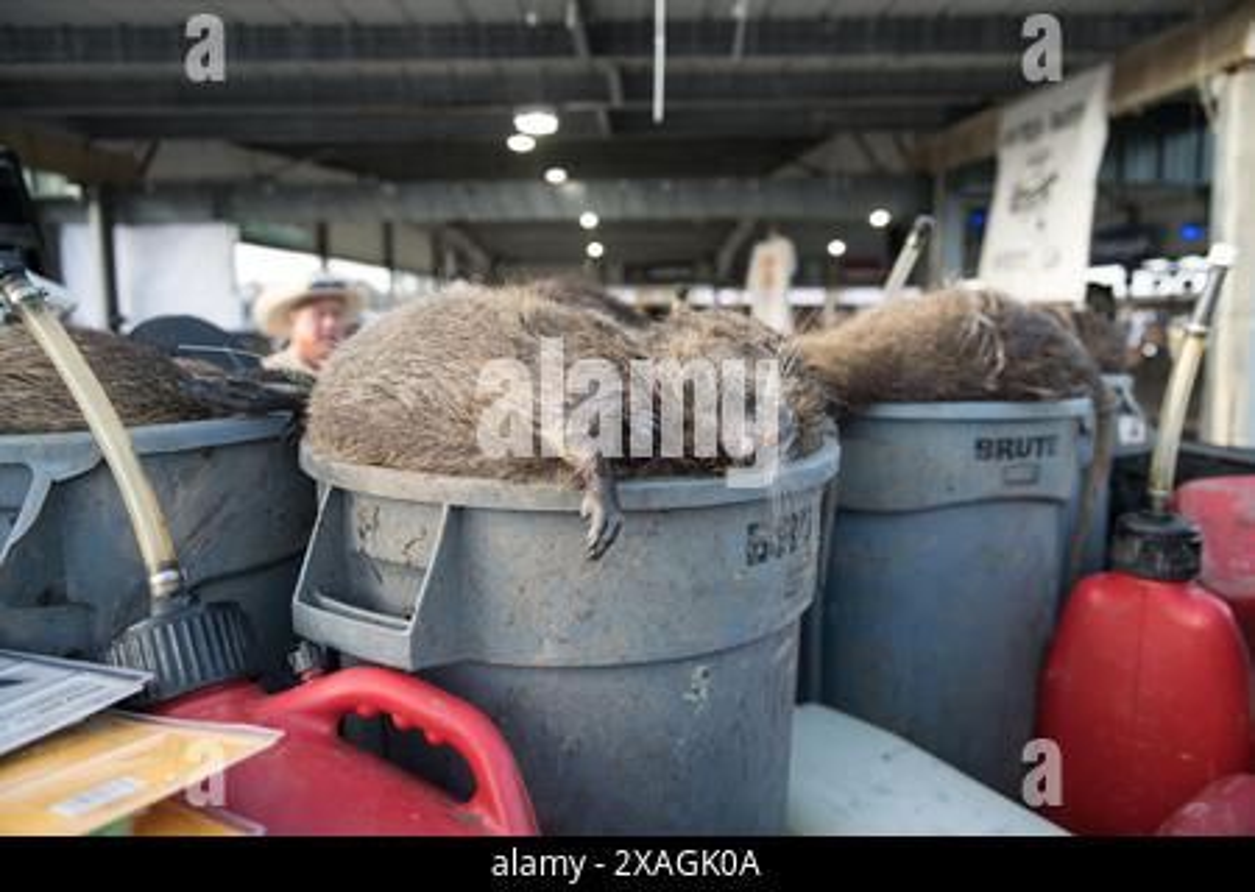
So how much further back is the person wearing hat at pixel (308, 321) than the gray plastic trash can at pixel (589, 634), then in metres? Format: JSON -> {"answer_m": 2.1}
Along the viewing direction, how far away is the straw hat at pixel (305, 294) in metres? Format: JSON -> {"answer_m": 3.4}
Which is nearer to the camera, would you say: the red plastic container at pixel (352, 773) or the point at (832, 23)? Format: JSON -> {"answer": "red plastic container at pixel (352, 773)"}
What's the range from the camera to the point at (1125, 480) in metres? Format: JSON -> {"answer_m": 2.7}
